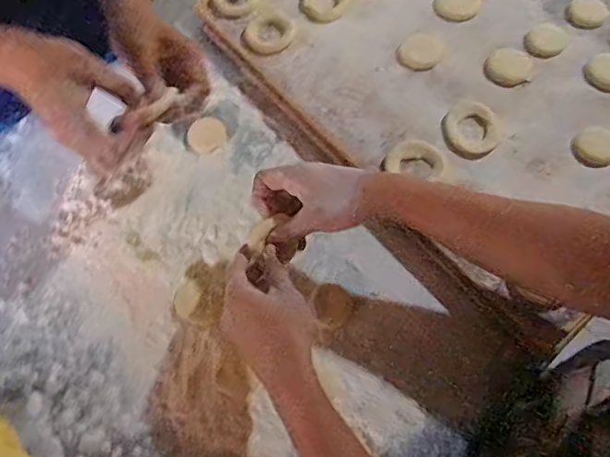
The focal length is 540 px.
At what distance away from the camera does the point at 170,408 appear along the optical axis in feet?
1.793

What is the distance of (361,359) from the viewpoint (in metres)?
0.562

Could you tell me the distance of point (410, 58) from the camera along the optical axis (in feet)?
2.224

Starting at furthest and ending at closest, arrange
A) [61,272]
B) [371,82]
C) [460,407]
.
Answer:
[371,82] > [61,272] > [460,407]

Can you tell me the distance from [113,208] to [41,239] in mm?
90

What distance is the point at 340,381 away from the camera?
550 mm

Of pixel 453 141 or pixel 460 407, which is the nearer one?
pixel 460 407

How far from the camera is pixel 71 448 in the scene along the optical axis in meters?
0.535

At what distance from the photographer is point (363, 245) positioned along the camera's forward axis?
0.624m

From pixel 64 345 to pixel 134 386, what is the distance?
0.092 meters

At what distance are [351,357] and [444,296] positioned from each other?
12.1cm

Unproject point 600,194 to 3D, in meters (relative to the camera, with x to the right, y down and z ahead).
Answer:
(0.331, -0.038, 0.602)

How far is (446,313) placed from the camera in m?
0.580

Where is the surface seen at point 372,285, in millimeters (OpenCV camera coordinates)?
(75, 63, 598)

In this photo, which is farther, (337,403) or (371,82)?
(371,82)

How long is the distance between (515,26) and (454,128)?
18.8cm

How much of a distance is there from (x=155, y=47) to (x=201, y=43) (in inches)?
8.25

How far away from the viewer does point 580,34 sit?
2.268 ft

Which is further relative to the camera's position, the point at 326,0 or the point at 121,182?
the point at 326,0

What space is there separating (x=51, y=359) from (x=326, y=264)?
0.309 meters

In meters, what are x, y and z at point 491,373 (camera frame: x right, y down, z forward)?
(0.190, 0.148, 0.548)

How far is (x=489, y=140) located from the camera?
63.4 cm

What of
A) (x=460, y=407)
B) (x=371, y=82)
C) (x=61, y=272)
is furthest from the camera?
(x=371, y=82)
